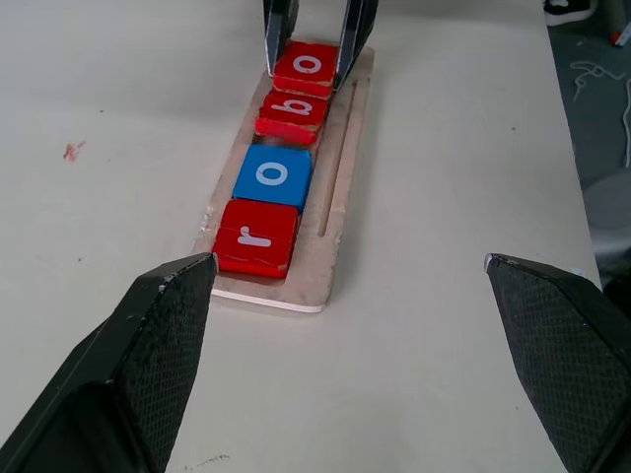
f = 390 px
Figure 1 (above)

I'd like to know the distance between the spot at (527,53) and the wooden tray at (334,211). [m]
0.179 m.
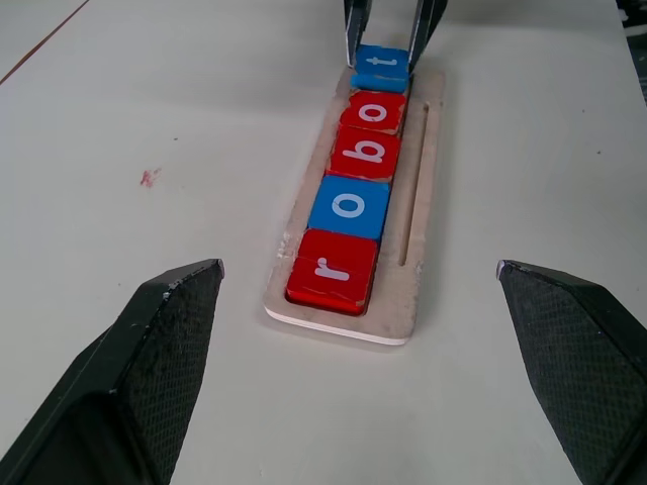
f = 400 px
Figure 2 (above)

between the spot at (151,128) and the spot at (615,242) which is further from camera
The spot at (151,128).
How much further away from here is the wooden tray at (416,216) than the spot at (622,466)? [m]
0.114 m.
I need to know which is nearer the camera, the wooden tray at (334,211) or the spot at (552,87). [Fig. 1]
The wooden tray at (334,211).
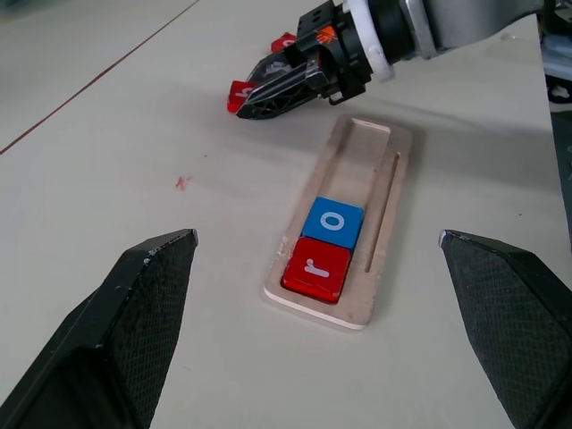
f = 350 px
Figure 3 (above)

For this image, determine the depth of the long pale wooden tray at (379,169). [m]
0.247 m.
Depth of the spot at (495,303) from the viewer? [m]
0.076 m.
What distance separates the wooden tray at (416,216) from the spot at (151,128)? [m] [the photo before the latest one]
0.151 m.
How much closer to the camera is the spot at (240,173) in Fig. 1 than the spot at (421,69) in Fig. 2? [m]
0.062 m.
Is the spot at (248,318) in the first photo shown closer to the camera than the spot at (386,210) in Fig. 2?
Yes.
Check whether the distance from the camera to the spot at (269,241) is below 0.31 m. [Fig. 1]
Yes.
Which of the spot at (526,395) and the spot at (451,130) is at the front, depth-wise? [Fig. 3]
The spot at (526,395).
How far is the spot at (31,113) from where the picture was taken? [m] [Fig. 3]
0.264 m.
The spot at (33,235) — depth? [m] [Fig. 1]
0.165 m.
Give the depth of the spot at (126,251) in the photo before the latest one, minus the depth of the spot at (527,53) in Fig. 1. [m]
-0.069 m.
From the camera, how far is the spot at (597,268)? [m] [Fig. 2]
0.165 m.
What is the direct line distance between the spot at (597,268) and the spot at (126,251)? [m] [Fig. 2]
0.201 m.
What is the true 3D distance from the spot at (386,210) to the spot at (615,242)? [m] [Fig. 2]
0.100 m.
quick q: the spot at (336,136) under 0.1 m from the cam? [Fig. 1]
No.
